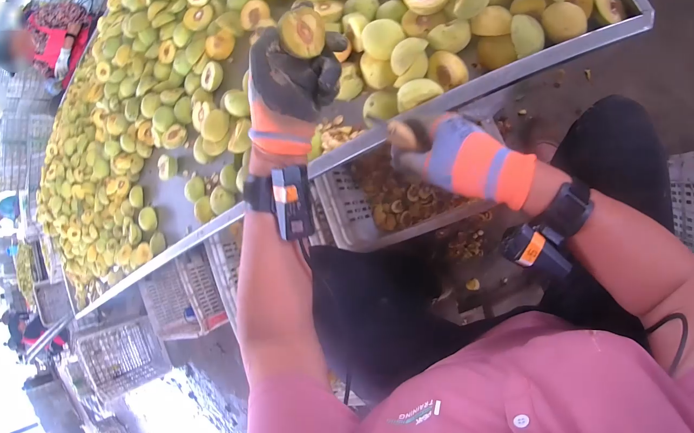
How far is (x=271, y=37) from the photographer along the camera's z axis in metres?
0.288

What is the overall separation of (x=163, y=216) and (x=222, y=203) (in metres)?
0.285

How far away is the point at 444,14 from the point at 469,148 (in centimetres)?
23.5

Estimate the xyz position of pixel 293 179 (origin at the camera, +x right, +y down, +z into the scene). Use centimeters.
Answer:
(-4.8, -3.2, 29.3)

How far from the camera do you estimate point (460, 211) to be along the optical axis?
0.563 m

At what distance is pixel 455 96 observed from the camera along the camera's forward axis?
1.146 feet

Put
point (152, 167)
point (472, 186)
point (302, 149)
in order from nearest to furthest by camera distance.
point (472, 186) → point (302, 149) → point (152, 167)

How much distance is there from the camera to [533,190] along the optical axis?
249 mm

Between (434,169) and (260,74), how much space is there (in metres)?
0.190

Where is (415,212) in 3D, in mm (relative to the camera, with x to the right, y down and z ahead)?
(158, -8, 754)

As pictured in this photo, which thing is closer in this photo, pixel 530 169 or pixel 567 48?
pixel 530 169

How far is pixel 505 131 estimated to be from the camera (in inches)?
29.07

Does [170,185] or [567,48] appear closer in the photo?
[567,48]

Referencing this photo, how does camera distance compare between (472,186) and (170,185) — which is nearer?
(472,186)

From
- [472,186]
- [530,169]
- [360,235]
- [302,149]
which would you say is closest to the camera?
[530,169]

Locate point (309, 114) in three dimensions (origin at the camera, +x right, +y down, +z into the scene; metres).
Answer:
(-0.042, -0.107, 0.340)

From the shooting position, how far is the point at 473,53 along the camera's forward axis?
14.91 inches

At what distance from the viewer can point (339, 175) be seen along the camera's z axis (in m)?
0.734

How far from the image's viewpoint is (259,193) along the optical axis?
1.089ft

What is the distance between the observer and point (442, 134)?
29.4 cm

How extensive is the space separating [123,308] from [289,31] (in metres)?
2.241

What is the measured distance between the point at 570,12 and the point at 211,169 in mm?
665

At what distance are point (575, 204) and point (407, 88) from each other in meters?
0.232
